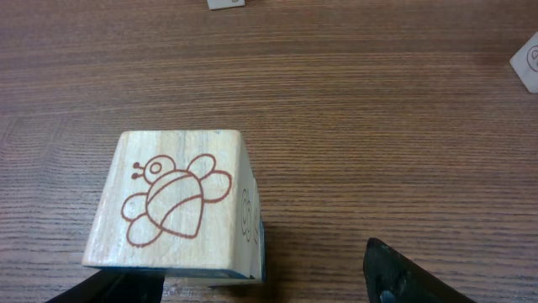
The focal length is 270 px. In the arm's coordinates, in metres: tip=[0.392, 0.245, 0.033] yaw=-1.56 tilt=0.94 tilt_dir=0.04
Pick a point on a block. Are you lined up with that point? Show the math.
Block: pixel (178, 225)
Where the gripper would land if lowered vertically: (265, 250)
Gap right in the image ≈ -0.017 m
Gap up in the image ≈ -0.002 m
Image right, in the arm's axes = (cos(yaw), sin(yaw)) = (cos(-1.56), sin(-1.56)) = (0.011, -1.000)
Image up, in the arm's axes = (-sin(yaw), cos(yaw)) = (1.000, 0.011)
Move = gap right * image right + gap up * image up = -0.017 * (0.011, -1.000) + (-0.002) * (1.000, 0.011) = (-0.002, 0.017) m
Target = tip + move = (0.392, 0.245) + (-0.002, 0.017) = (0.390, 0.262) m
Length of the move = sqrt((-0.002)^2 + 0.017^2) = 0.017 m
Lined up (within 0.02 m)? 0.017 < 0.02, so yes
